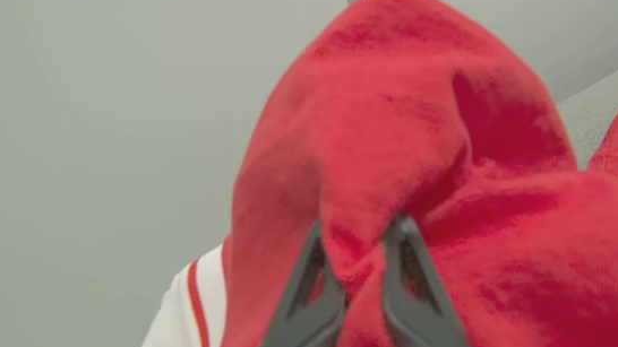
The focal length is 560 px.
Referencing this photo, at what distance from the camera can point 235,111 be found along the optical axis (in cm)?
64.4

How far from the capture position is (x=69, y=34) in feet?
1.716

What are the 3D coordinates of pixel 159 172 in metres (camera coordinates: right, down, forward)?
(-0.157, -0.001, 0.607)

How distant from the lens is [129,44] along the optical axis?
0.556m

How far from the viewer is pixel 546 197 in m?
0.102

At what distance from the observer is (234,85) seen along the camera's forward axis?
0.634m

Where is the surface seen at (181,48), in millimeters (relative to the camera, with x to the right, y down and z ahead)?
(-128, -128, 586)

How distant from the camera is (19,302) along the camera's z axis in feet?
1.820

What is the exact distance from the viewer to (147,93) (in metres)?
0.579

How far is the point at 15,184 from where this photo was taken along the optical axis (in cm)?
52.7

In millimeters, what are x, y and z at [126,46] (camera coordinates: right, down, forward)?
(-173, -121, 556)

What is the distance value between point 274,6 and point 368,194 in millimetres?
577

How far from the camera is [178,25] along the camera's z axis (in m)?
0.580

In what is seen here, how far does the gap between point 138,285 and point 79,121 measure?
19.1 centimetres

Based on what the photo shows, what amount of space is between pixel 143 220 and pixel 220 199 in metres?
0.090
